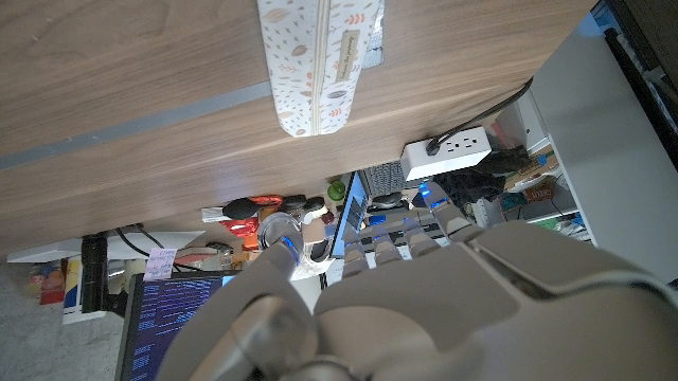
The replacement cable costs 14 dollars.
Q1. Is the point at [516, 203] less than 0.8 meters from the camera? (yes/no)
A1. no

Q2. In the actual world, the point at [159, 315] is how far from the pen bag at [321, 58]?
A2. 0.736 meters

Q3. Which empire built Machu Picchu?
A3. The Inca Empire built Machu Picchu.

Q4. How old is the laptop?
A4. I can't tell the laptop's age from the photo.

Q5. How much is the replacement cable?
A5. 14 dollars.

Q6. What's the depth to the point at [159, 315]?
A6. 0.621 meters

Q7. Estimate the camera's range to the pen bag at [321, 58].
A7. 0.202 meters

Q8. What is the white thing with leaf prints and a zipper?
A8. It is a zippered pouch, like a pen bag.

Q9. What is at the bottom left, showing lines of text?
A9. It is a screen with a dark display.

